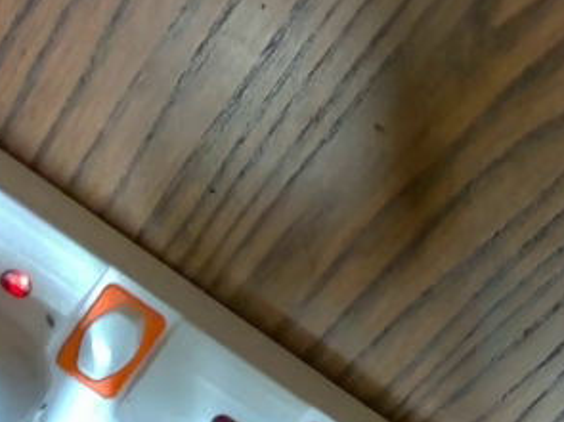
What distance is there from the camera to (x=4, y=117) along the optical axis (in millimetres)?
152

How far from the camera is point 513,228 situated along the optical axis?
14.1 centimetres

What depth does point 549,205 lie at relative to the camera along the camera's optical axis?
5.45 inches

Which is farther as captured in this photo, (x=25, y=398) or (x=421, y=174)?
(x=421, y=174)

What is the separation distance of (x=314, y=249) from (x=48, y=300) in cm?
6.0

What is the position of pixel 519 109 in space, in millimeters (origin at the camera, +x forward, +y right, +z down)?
(135, 52, -22)

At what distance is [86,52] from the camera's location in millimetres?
146

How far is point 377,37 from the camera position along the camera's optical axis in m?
0.137

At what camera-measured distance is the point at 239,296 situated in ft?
0.502

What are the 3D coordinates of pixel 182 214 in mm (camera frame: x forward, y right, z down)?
(151, -24, 1)

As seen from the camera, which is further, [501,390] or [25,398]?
[501,390]

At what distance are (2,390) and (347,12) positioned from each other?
0.102 meters

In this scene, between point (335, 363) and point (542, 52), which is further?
point (335, 363)

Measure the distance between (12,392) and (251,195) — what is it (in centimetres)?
6.5

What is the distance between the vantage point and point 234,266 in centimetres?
15.1

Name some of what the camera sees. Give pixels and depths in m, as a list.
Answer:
- socket (213, 377): 0.136 m

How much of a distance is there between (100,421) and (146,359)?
0.058ft

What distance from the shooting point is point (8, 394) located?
0.114 meters
